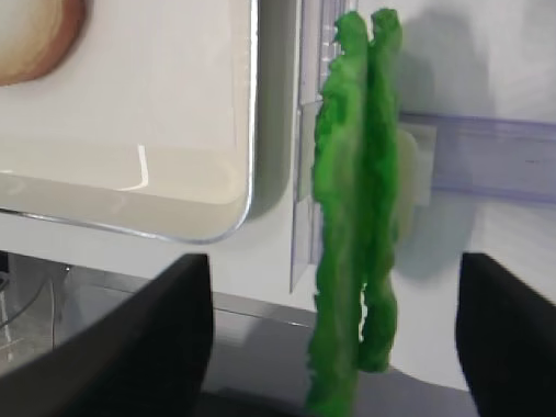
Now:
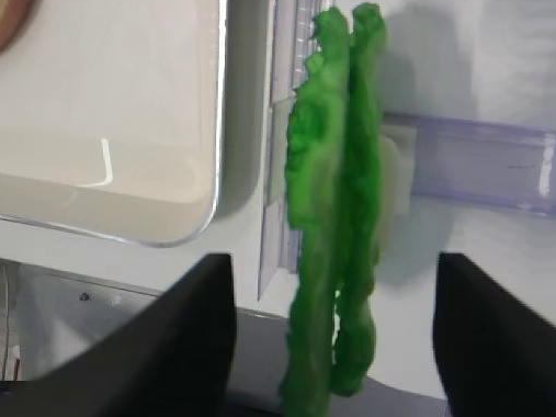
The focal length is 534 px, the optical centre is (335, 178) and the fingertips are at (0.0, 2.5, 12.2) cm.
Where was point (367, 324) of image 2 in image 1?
[389, 296]
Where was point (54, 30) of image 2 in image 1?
[101, 47]
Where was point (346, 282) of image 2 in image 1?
[368, 258]
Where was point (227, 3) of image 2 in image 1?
[258, 15]
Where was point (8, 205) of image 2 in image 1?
[56, 207]
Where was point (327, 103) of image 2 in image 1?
[346, 92]
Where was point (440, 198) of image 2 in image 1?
[460, 192]
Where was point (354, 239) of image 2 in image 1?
[375, 219]
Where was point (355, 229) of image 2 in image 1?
[376, 210]
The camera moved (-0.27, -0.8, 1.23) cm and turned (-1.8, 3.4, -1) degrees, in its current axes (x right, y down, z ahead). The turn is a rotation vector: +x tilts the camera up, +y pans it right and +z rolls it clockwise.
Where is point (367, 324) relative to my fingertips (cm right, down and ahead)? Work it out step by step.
Same point in image 1: (389, 296)
Lens distortion: small
With the camera's turn undone = (389, 296) rotated by (1.8, -3.4, 1) degrees = (355, 279)
Parallax in y = 279 - 324 = -45 px
Pixels from centre = 279 - 178 = 101 px
Depth = (focal length · move down - pixels from centre · move ahead) / parallax = (534 · (-0.8) - 101 · 1.23) / (-45) = (-427.2 - 124.23) / (-45) = -551.43 / (-45) = 12.3 cm
Right of the camera = (x - centre x) · depth / focal length = (367 - 335) · 12.3 / 534 = 0.7 cm
Down from the camera = (y - centre y) · depth / focal length = (324 - 178) · 12.3 / 534 = 3.4 cm
Offset = (right, down, depth) - fingertips = (0.7, 3.4, 12.3) - (0.0, 2.5, 12.2) = (0.7, 0.9, 0.1) cm
Would the fingertips close on that exact spot? yes
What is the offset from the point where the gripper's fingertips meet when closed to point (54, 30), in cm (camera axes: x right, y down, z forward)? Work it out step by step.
Same point in image 1: (101, 47)
Lens distortion: small, but the parallax is too slight for a reliable depth
Depth by eye ≈ 22.9 cm
Right of the camera ≈ -11.9 cm
Down from the camera ≈ -6.3 cm
Offset = (right, down, depth) - fingertips = (-11.9, -6.3, 22.9) - (0.0, 2.5, 12.2) = (-11.9, -8.8, 10.7) cm
Would the fingertips close on that exact spot? no
